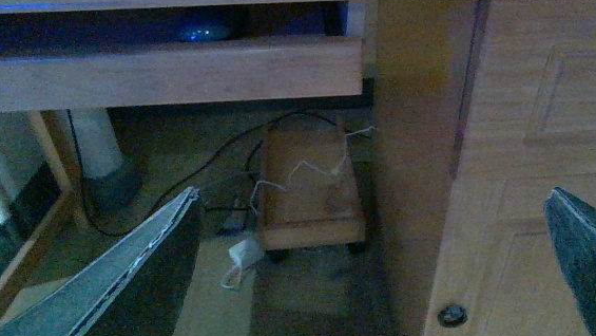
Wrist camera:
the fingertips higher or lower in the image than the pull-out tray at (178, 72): lower
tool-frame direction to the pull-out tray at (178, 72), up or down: down
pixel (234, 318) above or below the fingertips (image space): below
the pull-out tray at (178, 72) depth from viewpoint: 13 inches
